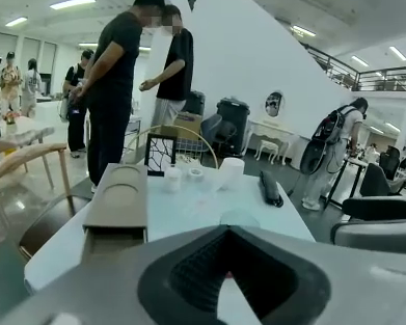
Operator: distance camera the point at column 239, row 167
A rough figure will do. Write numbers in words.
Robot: fifty-three centimetres
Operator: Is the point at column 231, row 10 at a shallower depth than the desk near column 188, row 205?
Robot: no
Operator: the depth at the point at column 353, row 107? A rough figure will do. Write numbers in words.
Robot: one hundred seven centimetres
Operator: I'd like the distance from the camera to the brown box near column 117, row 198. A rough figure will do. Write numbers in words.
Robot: thirty-two centimetres
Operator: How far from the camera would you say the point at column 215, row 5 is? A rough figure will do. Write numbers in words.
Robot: two hundred twenty-eight centimetres
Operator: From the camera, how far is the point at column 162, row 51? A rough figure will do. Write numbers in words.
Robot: two hundred nine centimetres
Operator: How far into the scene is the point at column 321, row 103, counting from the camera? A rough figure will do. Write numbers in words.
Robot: two hundred sixty-five centimetres
